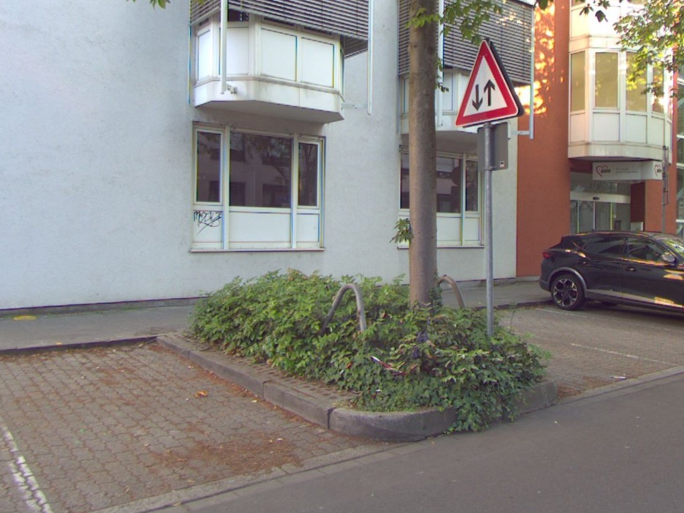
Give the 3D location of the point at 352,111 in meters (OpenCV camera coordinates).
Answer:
(0.21, -2.84, 12.41)

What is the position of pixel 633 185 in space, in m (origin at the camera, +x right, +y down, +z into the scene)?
(9.51, -2.25, 20.07)

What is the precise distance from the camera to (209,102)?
10.5 metres

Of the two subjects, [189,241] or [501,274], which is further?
[501,274]

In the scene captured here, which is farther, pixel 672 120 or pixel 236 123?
pixel 672 120

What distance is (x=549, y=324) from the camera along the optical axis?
9744mm

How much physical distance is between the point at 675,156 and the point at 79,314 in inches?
952

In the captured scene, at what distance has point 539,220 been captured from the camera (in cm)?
1673

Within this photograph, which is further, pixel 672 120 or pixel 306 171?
pixel 672 120

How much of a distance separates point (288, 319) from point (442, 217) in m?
8.55

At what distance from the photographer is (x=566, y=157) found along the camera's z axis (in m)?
17.3

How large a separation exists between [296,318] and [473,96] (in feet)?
8.65

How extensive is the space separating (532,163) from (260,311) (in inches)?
476

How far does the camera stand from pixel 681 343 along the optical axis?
8516 millimetres

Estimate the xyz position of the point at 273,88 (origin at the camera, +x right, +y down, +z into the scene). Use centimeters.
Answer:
(-112, -263, 992)

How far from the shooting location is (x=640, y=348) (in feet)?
26.7

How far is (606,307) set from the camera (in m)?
11.9

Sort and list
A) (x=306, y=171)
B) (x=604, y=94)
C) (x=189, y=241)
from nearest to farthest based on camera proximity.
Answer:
(x=189, y=241), (x=306, y=171), (x=604, y=94)

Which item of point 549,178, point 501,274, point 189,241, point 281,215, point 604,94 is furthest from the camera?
point 604,94

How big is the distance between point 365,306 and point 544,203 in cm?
1211

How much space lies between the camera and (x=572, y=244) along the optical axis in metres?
11.9

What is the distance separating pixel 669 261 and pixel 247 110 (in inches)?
303

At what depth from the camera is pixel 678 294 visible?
1044cm
